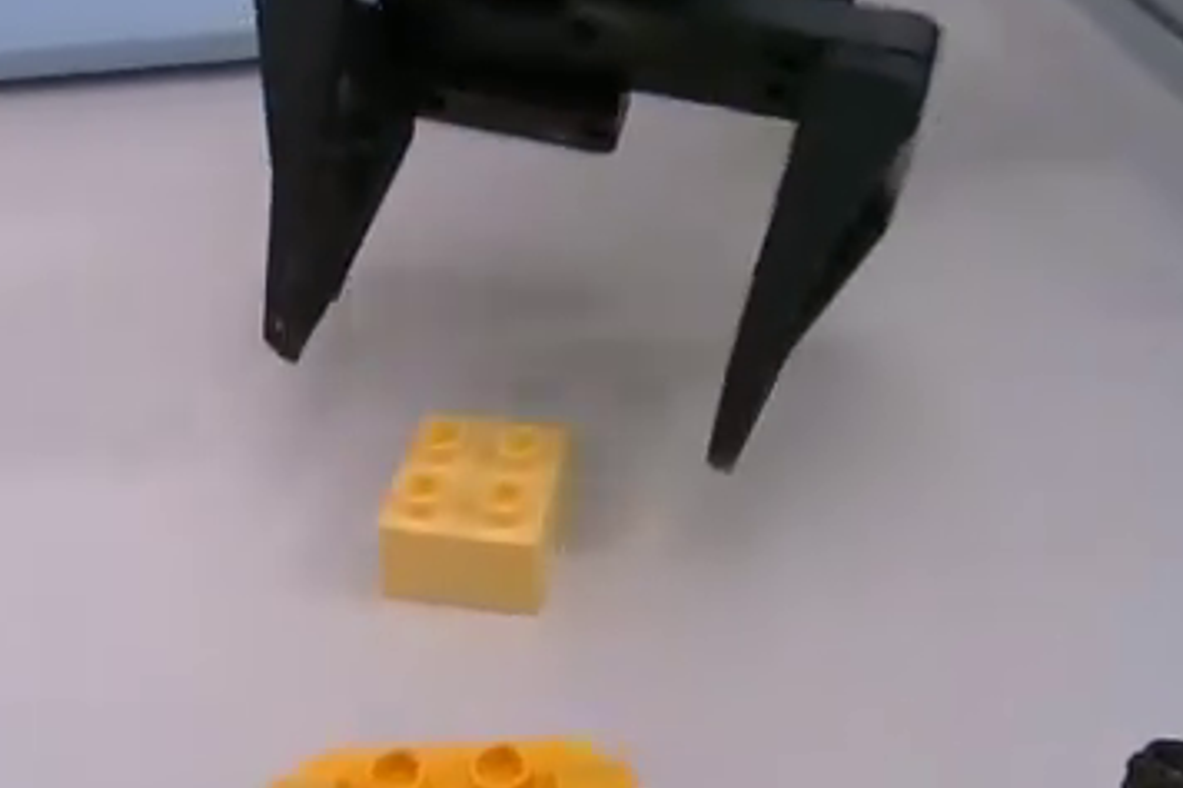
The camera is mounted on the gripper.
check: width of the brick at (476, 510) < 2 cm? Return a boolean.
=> false
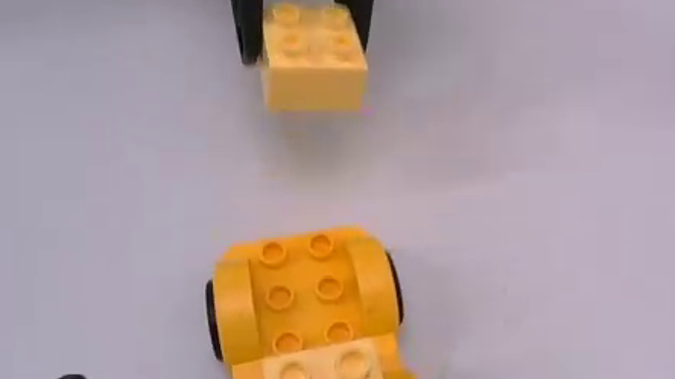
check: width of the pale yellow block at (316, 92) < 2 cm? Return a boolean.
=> false
